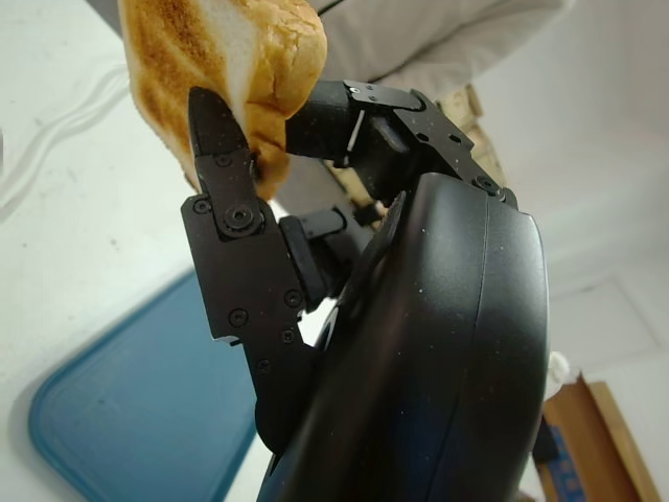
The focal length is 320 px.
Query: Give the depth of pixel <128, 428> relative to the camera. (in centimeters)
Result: Depth: 23.1 centimeters.
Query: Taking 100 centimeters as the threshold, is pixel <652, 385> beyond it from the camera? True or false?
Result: true
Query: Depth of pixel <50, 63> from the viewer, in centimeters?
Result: I'd say 32.8 centimeters.
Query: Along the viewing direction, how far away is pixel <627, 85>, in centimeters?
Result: Roughly 253.8 centimeters.
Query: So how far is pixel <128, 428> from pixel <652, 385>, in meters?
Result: It comes to 3.613 meters.
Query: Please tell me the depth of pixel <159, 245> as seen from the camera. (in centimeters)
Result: 32.9 centimeters or so.
